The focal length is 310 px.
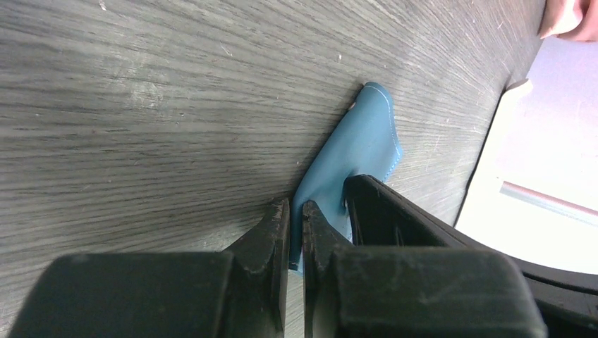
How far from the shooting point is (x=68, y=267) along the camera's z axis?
3.4 centimetres

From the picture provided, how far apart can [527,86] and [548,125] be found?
19.5 centimetres

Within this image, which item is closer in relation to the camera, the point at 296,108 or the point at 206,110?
the point at 206,110

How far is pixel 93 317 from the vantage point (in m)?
0.03

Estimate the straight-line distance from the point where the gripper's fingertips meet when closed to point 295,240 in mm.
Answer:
17

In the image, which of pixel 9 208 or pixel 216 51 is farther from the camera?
pixel 216 51

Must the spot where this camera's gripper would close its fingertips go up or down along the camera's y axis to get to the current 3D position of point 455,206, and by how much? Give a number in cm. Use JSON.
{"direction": "down", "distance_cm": 4.6}

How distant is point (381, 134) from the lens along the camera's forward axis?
0.574 feet

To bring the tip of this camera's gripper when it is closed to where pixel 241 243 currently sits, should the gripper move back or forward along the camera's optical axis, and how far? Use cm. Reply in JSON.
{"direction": "back", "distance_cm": 6.0}

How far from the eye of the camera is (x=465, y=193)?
1.846 ft

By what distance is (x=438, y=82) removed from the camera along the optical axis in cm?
24.3

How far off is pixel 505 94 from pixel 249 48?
1.537 ft

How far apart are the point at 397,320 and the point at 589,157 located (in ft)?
2.32

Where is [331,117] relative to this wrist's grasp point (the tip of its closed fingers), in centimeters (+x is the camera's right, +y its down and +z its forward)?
(1.9, -4.5, 0.5)

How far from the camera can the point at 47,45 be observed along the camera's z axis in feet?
0.21

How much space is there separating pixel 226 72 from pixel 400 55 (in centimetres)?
12.3

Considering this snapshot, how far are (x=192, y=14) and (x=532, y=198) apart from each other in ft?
1.98

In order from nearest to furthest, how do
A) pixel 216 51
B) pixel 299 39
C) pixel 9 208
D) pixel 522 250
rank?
1. pixel 9 208
2. pixel 216 51
3. pixel 299 39
4. pixel 522 250

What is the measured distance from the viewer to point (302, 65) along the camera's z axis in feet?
0.41

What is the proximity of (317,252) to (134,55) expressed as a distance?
7.0 cm

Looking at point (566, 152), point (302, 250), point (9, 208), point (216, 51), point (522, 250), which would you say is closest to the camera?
point (9, 208)

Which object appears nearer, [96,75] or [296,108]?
[96,75]

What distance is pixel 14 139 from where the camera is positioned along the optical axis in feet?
0.22

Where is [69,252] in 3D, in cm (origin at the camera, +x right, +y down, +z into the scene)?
(-6.5, 2.3, 8.6)

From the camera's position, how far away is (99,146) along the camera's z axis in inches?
3.17

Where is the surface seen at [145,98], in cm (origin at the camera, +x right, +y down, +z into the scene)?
(-4.3, -2.0, 8.4)

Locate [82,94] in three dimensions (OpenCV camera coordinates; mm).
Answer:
(-53, -19, 73)
